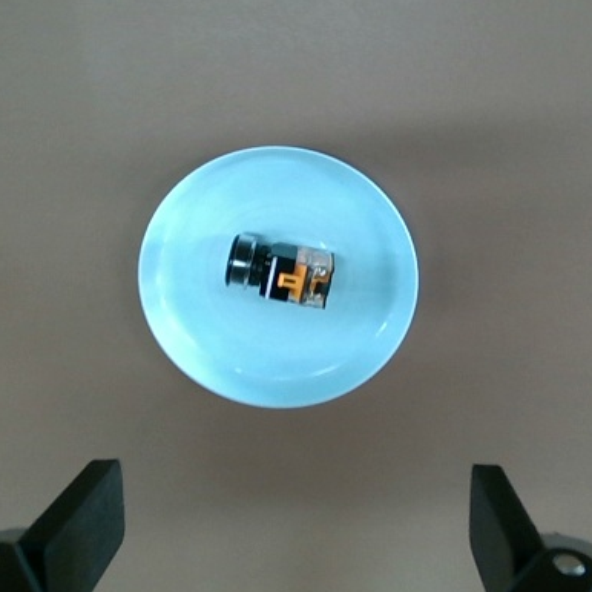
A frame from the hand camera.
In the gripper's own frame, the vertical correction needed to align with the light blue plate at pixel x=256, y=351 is 3.4 centimetres down.
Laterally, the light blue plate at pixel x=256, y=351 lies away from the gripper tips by 4.7 centimetres to the left.
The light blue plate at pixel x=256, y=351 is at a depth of 42.5 centimetres.
